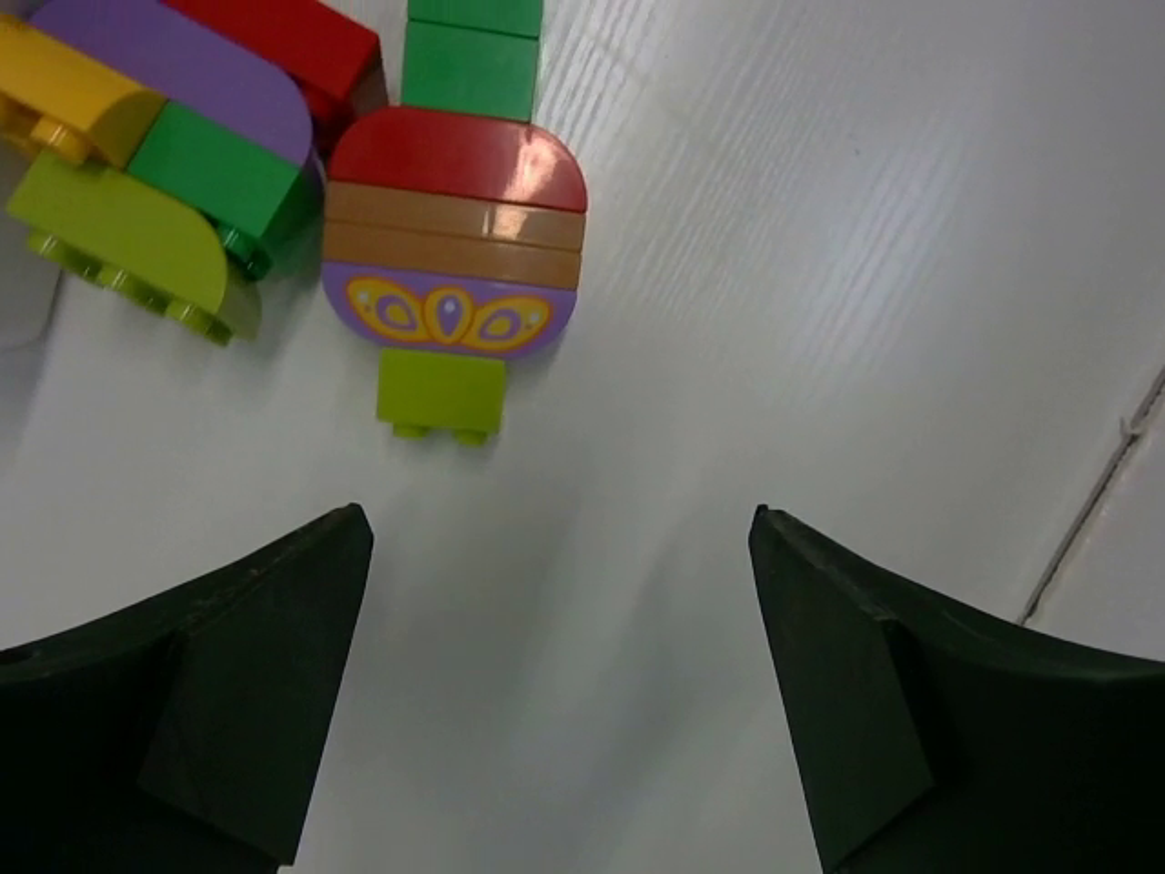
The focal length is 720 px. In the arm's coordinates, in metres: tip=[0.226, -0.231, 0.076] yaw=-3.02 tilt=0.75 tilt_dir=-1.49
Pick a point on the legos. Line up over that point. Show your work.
Legos: at (219, 164)
Where the gripper would land: (557, 472)
Gap right in the picture ≈ -0.074 m
Gap up in the picture ≈ 0.079 m
Picture right, in the arm's axes = (cos(yaw), sin(yaw)) = (cos(-3.02), sin(-3.02)) = (-0.993, -0.121)
Picture up, in the arm's axes = (-sin(yaw), cos(yaw)) = (0.121, -0.993)
Move = gap right * picture right + gap up * picture up = -0.074 * (-0.993, -0.121) + 0.079 * (0.121, -0.993) = (0.083, -0.069) m
Target = tip + move = (0.226, -0.231) + (0.083, -0.069) = (0.309, -0.300) m
Length of the move = sqrt(0.083^2 + (-0.069)^2) = 0.108 m
Lined up before the move (within 0.02 m)? 0.108 >= 0.02, so no
